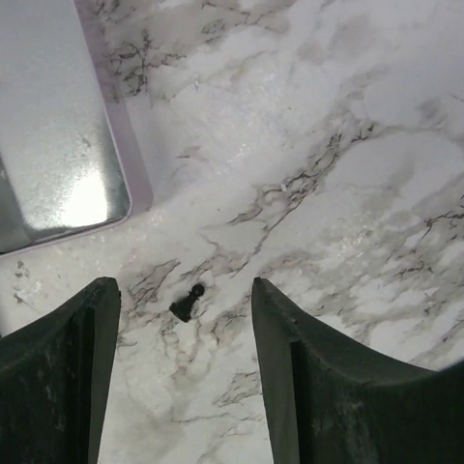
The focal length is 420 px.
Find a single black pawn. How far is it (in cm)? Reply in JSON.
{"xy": [187, 304], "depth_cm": 26.9}
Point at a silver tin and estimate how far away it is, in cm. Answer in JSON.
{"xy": [28, 145], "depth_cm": 25.9}
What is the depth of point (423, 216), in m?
0.25
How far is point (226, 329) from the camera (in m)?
0.27
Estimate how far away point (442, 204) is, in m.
0.25
